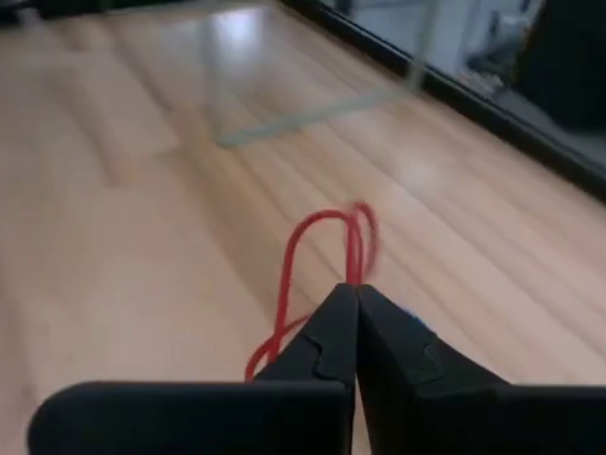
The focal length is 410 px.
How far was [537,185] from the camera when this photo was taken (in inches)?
12.82

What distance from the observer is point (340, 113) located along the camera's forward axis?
1.262 feet

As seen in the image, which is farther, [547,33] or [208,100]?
[547,33]

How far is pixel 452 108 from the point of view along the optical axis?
15.96 inches

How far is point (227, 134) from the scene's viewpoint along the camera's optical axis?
1.134 ft

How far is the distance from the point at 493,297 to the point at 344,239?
9.9 cm

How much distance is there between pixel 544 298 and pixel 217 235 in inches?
8.20

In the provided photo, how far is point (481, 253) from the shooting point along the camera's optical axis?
268 mm

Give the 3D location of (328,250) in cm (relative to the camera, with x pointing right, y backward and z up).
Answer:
(1.7, -26.2, -1.5)

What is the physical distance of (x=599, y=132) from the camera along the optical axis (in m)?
2.057

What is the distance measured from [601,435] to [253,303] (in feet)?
0.674

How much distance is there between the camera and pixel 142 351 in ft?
0.680

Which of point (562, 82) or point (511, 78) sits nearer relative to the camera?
point (562, 82)

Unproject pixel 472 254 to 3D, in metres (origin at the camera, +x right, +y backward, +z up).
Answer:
(0.113, -0.267, -0.018)

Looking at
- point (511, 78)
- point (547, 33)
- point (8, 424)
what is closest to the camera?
point (8, 424)

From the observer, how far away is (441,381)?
0.188 ft

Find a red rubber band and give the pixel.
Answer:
[323, 258]

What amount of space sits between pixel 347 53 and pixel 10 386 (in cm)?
44.7
